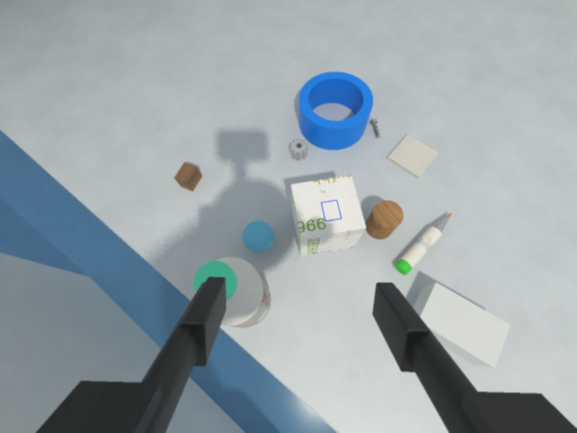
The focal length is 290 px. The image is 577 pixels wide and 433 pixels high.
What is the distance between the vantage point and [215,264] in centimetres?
21.7

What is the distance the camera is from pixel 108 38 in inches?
21.18

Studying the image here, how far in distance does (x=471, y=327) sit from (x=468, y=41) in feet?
1.580

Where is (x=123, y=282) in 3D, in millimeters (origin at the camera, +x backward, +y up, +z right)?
(-1292, -296, -735)

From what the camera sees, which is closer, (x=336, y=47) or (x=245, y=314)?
(x=245, y=314)

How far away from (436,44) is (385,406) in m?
0.556

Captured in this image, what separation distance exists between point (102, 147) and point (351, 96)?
15.21 inches

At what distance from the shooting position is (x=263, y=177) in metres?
0.414

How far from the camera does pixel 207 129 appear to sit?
1.475 ft

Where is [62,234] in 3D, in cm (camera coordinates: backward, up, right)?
(-139.1, -8.9, -108.5)

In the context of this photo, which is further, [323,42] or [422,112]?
[323,42]

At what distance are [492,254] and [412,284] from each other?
0.110 metres

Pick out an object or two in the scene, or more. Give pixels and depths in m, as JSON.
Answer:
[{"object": "bottle", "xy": [240, 290], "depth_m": 0.230}, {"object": "gear", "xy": [298, 150], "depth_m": 0.404}, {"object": "marker", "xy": [421, 246], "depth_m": 0.349}, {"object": "box", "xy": [326, 215], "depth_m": 0.305}, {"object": "cylinder", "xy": [384, 219], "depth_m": 0.336}, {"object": "ball", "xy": [258, 236], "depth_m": 0.339}]

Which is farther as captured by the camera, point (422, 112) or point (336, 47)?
point (336, 47)

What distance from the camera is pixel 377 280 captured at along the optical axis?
1.159ft

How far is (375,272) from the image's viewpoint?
1.170ft

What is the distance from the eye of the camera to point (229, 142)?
0.439 m

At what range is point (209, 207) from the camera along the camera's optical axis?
0.399 metres
